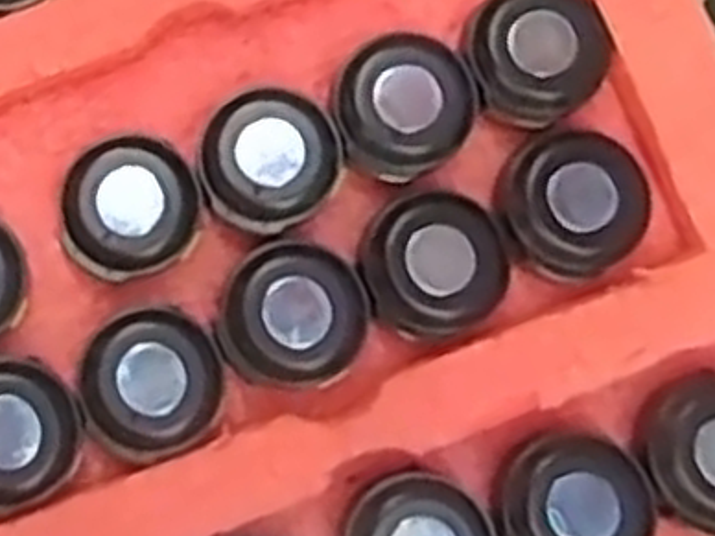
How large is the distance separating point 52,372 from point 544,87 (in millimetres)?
119

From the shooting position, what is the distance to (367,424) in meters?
0.259

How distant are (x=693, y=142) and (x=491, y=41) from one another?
0.150 feet

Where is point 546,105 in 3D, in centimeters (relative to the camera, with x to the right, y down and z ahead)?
(3.8, -3.4, 27.6)

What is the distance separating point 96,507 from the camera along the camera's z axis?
9.71 inches

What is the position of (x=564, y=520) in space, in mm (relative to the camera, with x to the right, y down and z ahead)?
(39, 49, 265)

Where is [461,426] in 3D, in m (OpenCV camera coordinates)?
(0.019, 0.031, 0.263)

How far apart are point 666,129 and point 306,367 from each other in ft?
0.295

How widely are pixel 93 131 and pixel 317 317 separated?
6.2cm

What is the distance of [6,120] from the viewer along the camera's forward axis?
0.263m

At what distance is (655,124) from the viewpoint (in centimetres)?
27.9

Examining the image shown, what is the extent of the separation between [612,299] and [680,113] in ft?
0.139

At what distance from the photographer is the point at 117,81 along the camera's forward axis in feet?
0.882

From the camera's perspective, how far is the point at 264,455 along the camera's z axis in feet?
0.834

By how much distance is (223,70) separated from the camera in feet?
0.897

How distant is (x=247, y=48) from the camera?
275 millimetres

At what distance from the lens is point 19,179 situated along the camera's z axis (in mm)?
263
